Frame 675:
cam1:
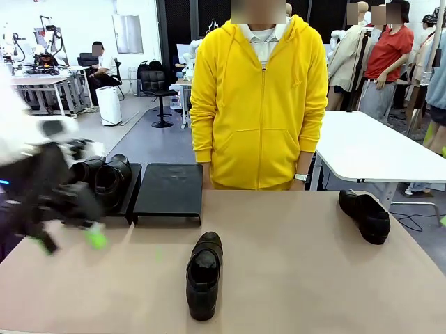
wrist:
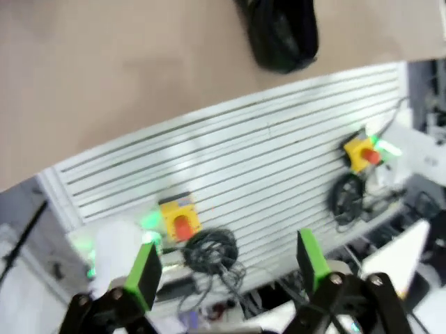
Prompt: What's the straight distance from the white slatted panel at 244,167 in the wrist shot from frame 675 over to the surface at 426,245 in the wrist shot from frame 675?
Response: The surface at 426,245 in the wrist shot from frame 675 lies at a distance from the white slatted panel at 244,167 in the wrist shot from frame 675 of about 244.5 cm.

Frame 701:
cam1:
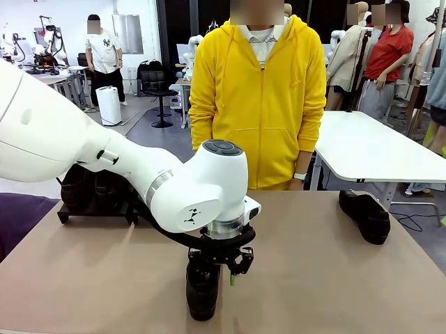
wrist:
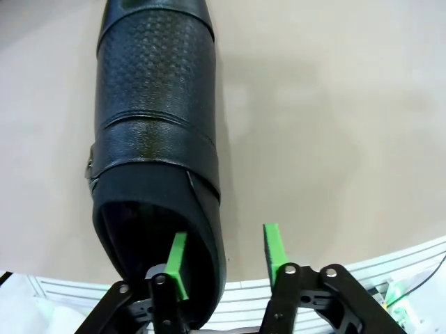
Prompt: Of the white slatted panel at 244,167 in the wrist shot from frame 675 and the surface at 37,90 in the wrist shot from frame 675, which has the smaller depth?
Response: In the depth comparison of the white slatted panel at 244,167 in the wrist shot from frame 675 and the surface at 37,90 in the wrist shot from frame 675, the closer one is the surface at 37,90 in the wrist shot from frame 675.

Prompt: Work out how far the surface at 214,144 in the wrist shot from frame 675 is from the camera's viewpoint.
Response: The photo places the surface at 214,144 in the wrist shot from frame 675 at a depth of 54.6 cm.

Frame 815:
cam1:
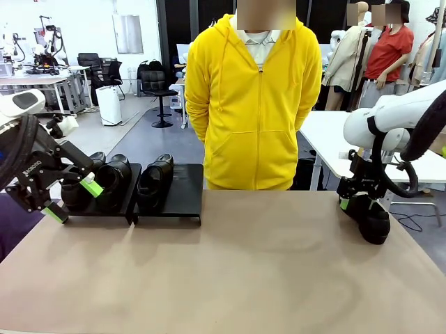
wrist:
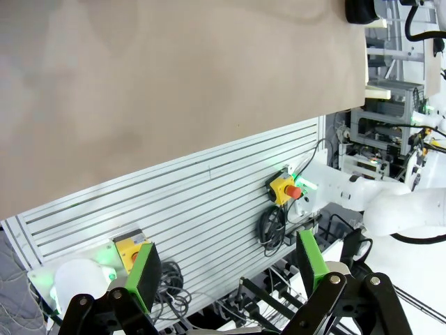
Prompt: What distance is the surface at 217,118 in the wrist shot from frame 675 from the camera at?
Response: The range from the camera to the surface at 217,118 in the wrist shot from frame 675 is 52.6 cm.

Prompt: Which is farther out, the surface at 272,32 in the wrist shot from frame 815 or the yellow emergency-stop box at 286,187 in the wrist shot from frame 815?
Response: For the surface at 272,32 in the wrist shot from frame 815 versus the yellow emergency-stop box at 286,187 in the wrist shot from frame 815, the deeper object is the yellow emergency-stop box at 286,187 in the wrist shot from frame 815.

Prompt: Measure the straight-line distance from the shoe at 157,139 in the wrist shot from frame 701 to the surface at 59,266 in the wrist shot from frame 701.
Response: The surface at 59,266 in the wrist shot from frame 701 lies at a distance from the shoe at 157,139 in the wrist shot from frame 701 of about 24.7 cm.

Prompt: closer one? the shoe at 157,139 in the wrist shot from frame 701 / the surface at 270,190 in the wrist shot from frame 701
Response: Comparing the shoe at 157,139 in the wrist shot from frame 701 with the surface at 270,190 in the wrist shot from frame 701, the nearer to the camera is the shoe at 157,139 in the wrist shot from frame 701.

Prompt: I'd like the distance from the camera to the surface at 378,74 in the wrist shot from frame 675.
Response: The surface at 378,74 in the wrist shot from frame 675 appears at a camera distance of 59.7 cm.

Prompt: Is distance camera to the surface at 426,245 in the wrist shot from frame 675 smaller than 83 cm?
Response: No

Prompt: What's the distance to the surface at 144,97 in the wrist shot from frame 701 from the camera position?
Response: Measured from the camera, the surface at 144,97 in the wrist shot from frame 701 is 12.3 cm away.

